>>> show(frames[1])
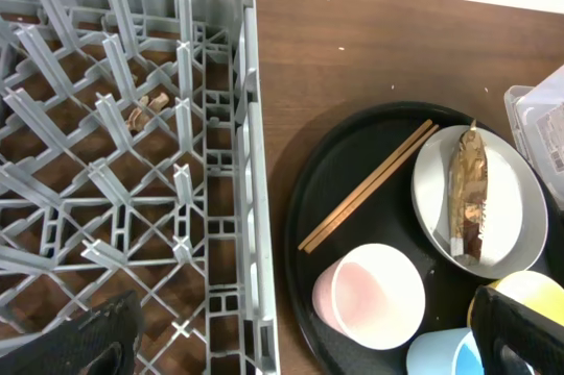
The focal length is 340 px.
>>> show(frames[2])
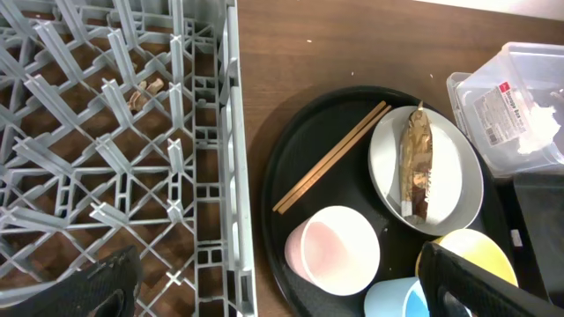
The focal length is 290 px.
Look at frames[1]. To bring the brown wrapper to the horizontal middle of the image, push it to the left.
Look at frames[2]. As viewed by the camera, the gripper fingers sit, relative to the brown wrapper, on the left.
